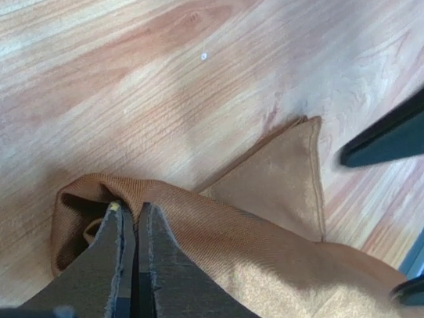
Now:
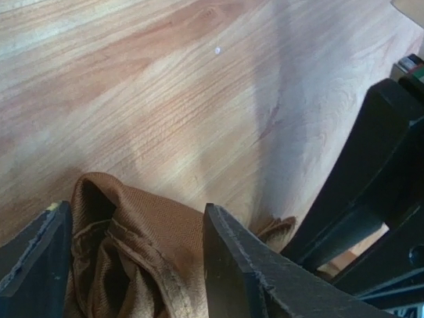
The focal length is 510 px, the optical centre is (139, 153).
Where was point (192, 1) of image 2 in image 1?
[173, 6]
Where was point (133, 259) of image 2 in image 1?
hidden
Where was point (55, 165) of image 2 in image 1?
[23, 182]
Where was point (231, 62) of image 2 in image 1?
[220, 67]
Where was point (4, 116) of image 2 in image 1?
out of view
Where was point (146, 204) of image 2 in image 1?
hidden
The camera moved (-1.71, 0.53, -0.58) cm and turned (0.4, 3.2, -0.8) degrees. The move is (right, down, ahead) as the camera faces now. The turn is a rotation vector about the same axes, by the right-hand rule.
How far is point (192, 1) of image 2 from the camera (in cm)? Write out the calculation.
In image 1: (173, 6)
Lens distortion: small
Corrected for the turn = (173, 6) rotated by (-0.4, -3.2, 0.8) degrees = (146, 10)
Shift in x = 146 - 192 = -46 px
Pixels from centre = 146 - 139 = 7 px
Depth = (focal length * move right - pixels from centre * move ahead) / shift = (510 * (-1.71) - 7 * (-0.58)) / (-46) = (-872.1 - (-4.06)) / (-46) = -868.04 / (-46) = 18.9 cm
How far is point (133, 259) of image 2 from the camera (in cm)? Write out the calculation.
In image 1: hidden, so can't triangulate
Depth ≈ 14.6 cm
